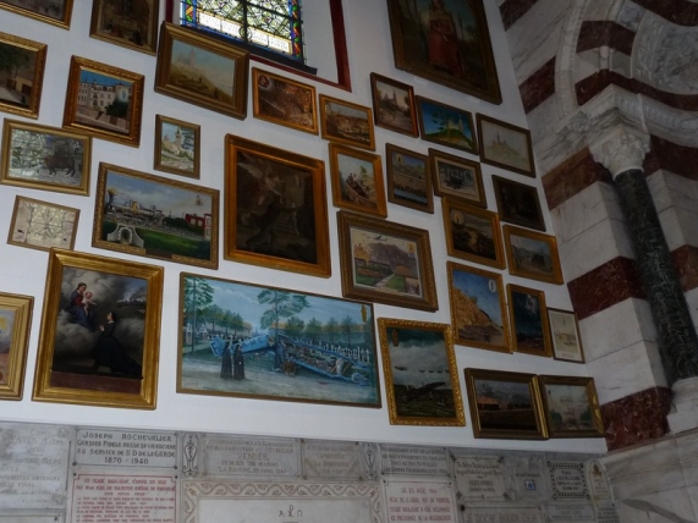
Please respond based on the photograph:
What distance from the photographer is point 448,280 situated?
6875mm

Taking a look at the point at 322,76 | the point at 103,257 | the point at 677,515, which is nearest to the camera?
the point at 103,257

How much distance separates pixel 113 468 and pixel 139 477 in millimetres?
181

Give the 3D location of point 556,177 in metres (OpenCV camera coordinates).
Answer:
(2.32, -0.94, 8.25)

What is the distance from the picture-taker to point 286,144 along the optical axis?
22.0ft

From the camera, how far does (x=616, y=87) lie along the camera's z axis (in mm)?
7780

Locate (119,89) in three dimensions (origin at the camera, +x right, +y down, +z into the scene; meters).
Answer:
(-1.89, -1.41, 5.98)

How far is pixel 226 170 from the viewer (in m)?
6.16

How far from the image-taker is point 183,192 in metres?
5.83

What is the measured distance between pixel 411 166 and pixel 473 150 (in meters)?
1.01

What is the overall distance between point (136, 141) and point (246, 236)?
116 cm

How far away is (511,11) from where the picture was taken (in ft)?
31.0

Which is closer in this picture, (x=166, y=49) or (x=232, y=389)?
(x=232, y=389)

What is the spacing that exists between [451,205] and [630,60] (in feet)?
9.33

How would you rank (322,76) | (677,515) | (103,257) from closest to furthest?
(103,257) < (677,515) < (322,76)

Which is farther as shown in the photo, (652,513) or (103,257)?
(652,513)

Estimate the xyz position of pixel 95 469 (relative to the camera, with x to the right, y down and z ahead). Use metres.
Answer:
(-1.59, 1.31, 4.56)

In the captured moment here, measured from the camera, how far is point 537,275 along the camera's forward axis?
24.8 feet

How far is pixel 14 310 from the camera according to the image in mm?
4719

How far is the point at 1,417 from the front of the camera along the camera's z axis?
442cm

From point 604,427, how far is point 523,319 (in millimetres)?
1263

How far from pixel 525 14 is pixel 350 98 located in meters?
3.19
